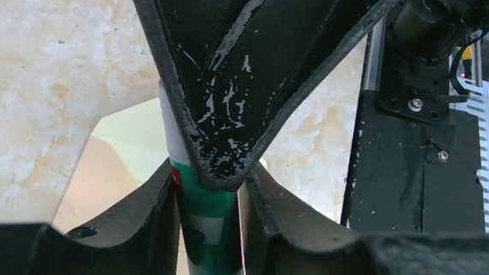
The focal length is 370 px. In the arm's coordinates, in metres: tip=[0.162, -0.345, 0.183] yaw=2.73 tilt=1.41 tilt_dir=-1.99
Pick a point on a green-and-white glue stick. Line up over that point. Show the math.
Green-and-white glue stick: pixel (206, 205)
Going straight down, the gripper lands at: (211, 161)
Offset right in the picture ~ -0.002 m
Offset up in the picture ~ -0.027 m
Picture right, in the arm's axes = (cos(yaw), sin(yaw)) = (cos(2.73), sin(2.73)) = (-0.916, 0.400)
Picture up, in the arm's axes = (-sin(yaw), cos(yaw)) = (-0.400, -0.916)
Move = offset right * picture right + offset up * picture up = -0.002 * (-0.916, 0.400) + (-0.027) * (-0.400, -0.916) = (0.013, 0.024) m
Target = tip + move = (0.162, -0.345) + (0.013, 0.024) = (0.175, -0.321) m
Length of the move = sqrt(0.013**2 + 0.024**2) = 0.027 m
Lined up before moving (within 0.02 m)? 0.027 >= 0.02, so no
